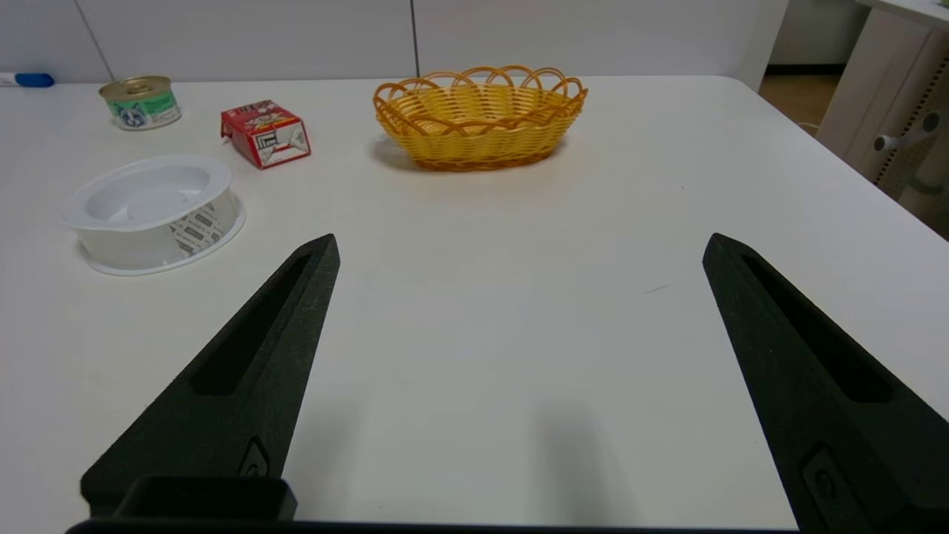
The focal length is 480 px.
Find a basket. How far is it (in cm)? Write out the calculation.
Location: (469, 124)
Edge pixels: (380, 124), (579, 113)
Span in pixels = √((579 - 380)² + (124 - 113)²) = 199 px
Real span ≈ 16.4 cm
Depth = focal length × real span / span in pixels = 480 × 16.4 / 199 = 39.6 cm
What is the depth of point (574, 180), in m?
0.395
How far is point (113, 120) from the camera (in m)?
0.520
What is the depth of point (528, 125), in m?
0.384
